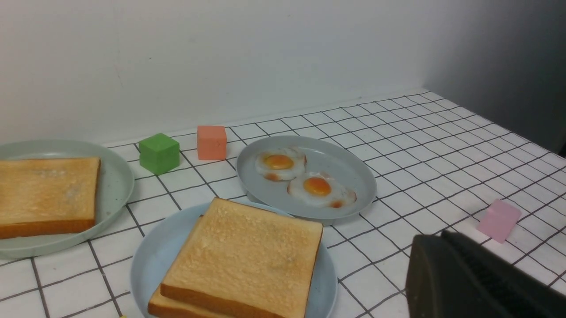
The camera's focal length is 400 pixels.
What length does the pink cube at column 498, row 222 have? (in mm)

51 mm

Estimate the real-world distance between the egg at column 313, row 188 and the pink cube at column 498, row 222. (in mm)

250 mm

